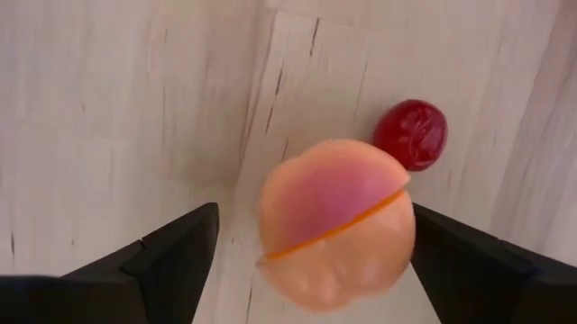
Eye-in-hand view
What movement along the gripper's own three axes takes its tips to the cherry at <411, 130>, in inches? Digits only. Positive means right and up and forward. (1.3, 1.2, 0.2)
